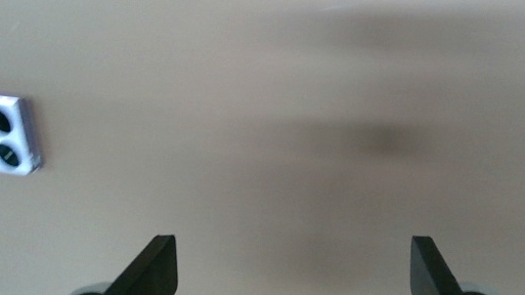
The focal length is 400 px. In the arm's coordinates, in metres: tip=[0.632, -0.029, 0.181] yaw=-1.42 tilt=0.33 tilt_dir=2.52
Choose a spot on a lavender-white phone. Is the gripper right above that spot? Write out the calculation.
Lavender-white phone: at (12, 133)
Spot straight below the gripper: (357, 97)
Gap right in the picture ≈ -0.364 m
Gap up in the picture ≈ -0.053 m
Picture right, in the arm's axes = (cos(yaw), sin(yaw)) = (cos(-1.42), sin(-1.42)) = (0.150, -0.989)
Picture up, in the arm's axes = (-sin(yaw), cos(yaw)) = (0.989, 0.150)
Move = gap right · picture right + gap up · picture up = -0.364 · (0.150, -0.989) + (-0.053) · (0.989, 0.150) = (-0.107, 0.352) m
Target = tip + move = (0.632, -0.029) + (-0.107, 0.352) = (0.525, 0.323) m
Distance to move = √((-0.107)² + 0.352²) = 0.368 m
Lined up (within 0.02 m)? 0.368 ≥ 0.02, so no
